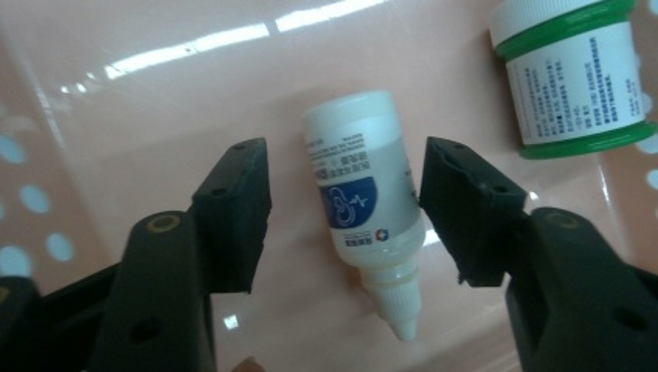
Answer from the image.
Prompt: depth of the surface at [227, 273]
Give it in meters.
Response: approx. 0.079 m

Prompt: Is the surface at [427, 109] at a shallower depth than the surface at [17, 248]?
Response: no

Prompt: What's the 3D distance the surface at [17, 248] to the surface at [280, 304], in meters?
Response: approx. 0.078 m

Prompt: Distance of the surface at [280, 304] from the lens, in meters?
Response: approx. 0.126 m

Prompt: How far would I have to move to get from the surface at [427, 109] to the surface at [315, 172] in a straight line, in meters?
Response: approx. 0.059 m

